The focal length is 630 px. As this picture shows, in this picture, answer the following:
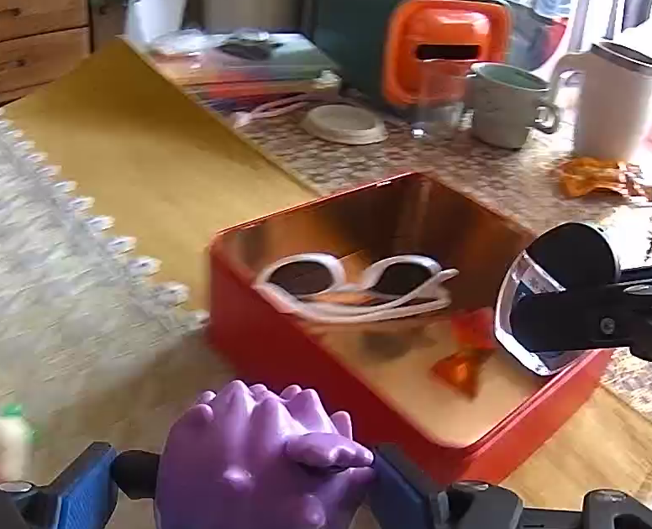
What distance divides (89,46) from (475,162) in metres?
1.339

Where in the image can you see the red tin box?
(418,417)

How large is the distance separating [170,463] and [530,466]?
0.241 m

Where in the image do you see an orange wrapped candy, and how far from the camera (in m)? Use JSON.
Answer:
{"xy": [460, 367], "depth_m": 0.367}

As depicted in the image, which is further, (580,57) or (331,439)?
(580,57)

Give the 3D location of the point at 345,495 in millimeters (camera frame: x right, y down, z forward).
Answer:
(5, 48, 124)

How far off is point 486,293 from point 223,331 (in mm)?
188

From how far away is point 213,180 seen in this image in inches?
20.46

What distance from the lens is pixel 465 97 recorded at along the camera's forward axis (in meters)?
0.662

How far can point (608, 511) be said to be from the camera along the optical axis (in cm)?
8.6

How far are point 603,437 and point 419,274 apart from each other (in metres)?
0.147

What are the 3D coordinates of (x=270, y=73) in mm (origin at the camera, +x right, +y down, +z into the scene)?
(-57, -207, 658)

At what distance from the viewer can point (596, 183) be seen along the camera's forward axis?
592 mm

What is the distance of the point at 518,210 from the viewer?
547 mm

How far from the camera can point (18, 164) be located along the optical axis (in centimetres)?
51.3

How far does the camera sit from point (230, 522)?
0.119 metres

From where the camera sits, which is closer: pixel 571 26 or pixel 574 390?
pixel 574 390

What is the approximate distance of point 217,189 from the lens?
0.510 meters
